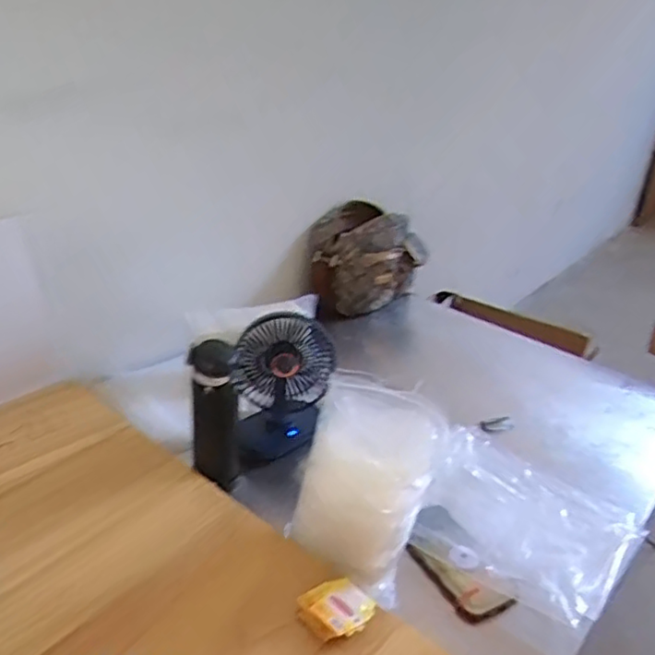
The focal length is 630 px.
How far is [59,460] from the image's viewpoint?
857 mm

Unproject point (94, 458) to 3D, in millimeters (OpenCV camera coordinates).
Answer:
(-317, 178, 863)

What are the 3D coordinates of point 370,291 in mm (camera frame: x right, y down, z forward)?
(96, -81, 1419)

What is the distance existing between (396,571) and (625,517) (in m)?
0.38

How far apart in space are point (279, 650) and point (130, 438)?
0.38 m

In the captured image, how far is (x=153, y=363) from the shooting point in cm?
102.2

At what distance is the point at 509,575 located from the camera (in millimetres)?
774

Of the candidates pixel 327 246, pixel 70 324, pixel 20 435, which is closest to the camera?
pixel 20 435

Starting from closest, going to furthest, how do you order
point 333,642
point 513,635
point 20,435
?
1. point 333,642
2. point 513,635
3. point 20,435

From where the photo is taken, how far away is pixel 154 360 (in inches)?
40.23

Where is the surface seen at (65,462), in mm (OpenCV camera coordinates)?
(-353, 182, 854)

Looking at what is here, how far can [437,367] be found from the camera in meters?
1.61

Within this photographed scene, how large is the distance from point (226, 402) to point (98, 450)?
204 millimetres

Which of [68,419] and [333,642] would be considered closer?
[333,642]

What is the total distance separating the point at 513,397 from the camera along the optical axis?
1516 millimetres

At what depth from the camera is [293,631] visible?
64.7cm

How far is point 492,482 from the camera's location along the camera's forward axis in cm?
92.7

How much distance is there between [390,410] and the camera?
683mm

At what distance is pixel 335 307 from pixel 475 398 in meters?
0.44

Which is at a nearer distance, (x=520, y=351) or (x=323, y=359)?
(x=323, y=359)

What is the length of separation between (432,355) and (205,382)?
0.92 meters

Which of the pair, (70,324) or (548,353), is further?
(548,353)

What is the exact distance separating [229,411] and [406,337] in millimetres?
794
